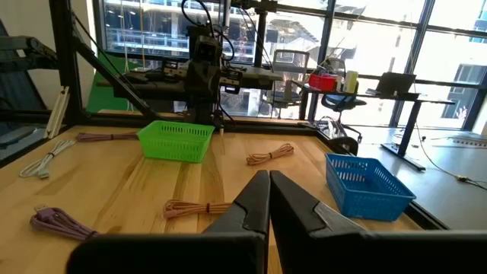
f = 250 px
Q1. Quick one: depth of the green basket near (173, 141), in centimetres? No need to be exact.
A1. 53 centimetres

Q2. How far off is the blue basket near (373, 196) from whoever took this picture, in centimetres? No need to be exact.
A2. 38 centimetres

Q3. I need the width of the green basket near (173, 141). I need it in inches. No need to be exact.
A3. 6 inches

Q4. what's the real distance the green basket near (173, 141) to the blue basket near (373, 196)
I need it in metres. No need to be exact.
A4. 0.39 metres

